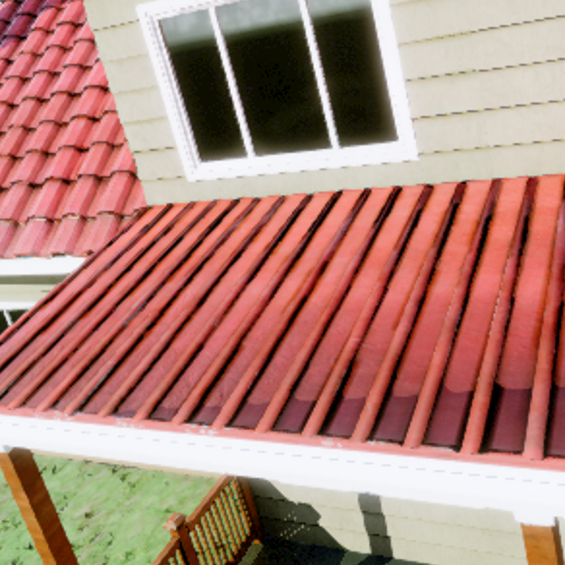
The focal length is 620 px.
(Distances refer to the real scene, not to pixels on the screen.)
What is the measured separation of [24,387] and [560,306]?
2.97 m

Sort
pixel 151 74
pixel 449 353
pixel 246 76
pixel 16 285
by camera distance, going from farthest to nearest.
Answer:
pixel 16 285
pixel 151 74
pixel 246 76
pixel 449 353

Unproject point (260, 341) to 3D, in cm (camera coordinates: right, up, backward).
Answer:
(-9, -29, -347)

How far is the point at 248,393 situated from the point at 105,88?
5781 millimetres

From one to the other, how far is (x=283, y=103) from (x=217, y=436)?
8.01 feet

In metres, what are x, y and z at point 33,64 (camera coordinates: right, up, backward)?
(-3.33, 3.03, -8.86)

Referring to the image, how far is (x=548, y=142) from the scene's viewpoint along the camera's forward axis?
358cm

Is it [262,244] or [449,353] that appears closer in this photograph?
[449,353]

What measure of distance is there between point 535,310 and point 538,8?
1.80 meters

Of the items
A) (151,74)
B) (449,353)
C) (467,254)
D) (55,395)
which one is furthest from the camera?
(151,74)

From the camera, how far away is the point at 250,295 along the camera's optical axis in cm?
386

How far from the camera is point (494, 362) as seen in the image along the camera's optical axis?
2.67 metres

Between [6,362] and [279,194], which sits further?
[279,194]

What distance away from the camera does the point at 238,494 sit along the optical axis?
6.47 meters

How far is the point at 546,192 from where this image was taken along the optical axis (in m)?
3.53

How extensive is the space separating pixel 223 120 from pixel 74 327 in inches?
69.9

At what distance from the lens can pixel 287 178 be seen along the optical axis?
470 cm

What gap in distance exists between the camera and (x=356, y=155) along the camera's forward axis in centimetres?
431

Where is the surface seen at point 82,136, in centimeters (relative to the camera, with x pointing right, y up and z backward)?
(-227, 175, -757)

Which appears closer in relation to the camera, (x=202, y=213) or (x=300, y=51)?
(x=300, y=51)

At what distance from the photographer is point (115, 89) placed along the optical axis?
511 cm

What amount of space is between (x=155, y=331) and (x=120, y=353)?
21cm

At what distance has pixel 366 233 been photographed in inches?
154
